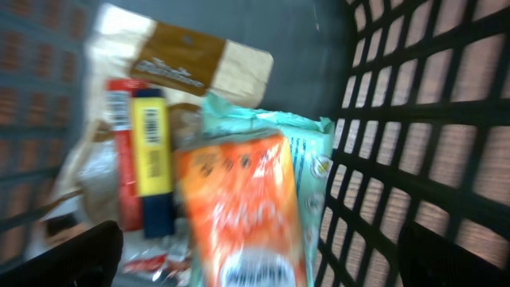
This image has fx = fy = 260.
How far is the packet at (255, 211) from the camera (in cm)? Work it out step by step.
Physical size ~ 4.9 cm
Opposite edges: (190, 220), (296, 206)
Size in pixels = sqrt((296 - 190)**2 + (220 - 206)**2) = 107 px
Depth = focal length * physical size / size in pixels = 260 * 4.9 / 107 = 11.9 cm
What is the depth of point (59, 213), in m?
0.217
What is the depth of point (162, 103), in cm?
20.4
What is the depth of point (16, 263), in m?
0.201
